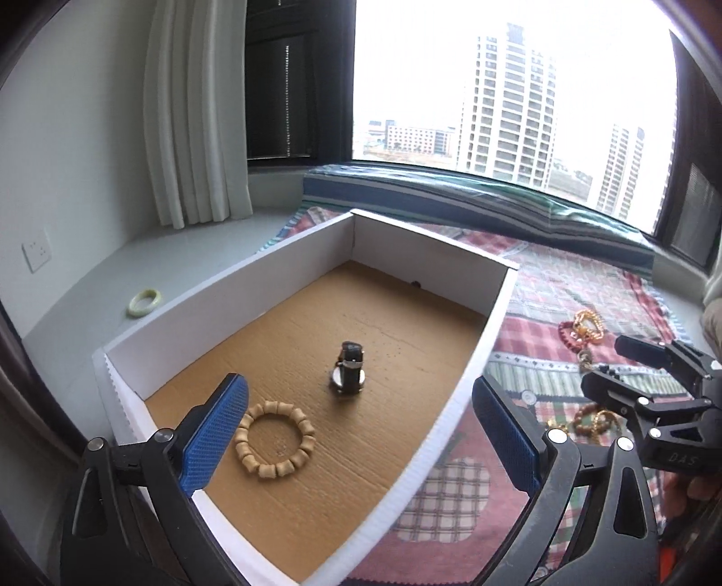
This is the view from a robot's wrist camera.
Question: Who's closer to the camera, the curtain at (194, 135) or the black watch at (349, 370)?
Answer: black watch

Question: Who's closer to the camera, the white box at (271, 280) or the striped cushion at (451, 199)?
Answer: white box

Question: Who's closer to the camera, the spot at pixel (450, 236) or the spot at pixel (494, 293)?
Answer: spot at pixel (494, 293)

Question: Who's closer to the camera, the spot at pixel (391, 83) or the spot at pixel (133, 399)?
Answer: spot at pixel (133, 399)

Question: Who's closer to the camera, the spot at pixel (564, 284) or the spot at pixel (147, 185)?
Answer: spot at pixel (564, 284)

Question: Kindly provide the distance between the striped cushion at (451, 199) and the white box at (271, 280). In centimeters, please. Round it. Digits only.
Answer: 51

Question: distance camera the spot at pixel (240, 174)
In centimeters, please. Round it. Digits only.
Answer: 68

